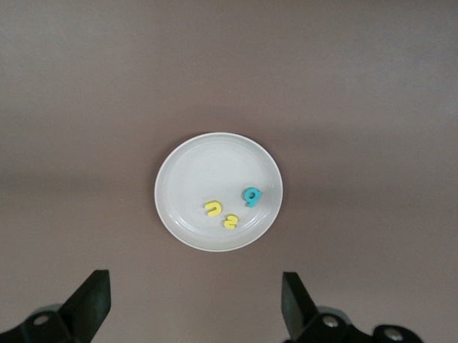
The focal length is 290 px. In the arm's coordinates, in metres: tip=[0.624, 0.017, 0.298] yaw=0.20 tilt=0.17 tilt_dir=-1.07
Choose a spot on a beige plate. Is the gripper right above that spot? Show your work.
Beige plate: at (201, 168)
Spot straight below the gripper: (198, 157)
Gap right in the picture ≈ 0.004 m
Gap up in the picture ≈ -0.018 m
Picture right, in the arm's axes = (cos(yaw), sin(yaw)) = (cos(0.20), sin(0.20)) = (0.980, 0.199)
Picture up, in the arm's axes = (-sin(yaw), cos(yaw)) = (-0.199, 0.980)
Move = gap right × picture right + gap up × picture up = 0.004 × (0.980, 0.199) + (-0.018) × (-0.199, 0.980) = (0.008, -0.017) m
Target = tip + move = (0.624, 0.017) + (0.008, -0.017) = (0.632, 0.000) m
Distance to move = √(0.008² + (-0.017)²) = 0.019 m
Lined up (within 0.02 m)? 0.019 < 0.02, so yes
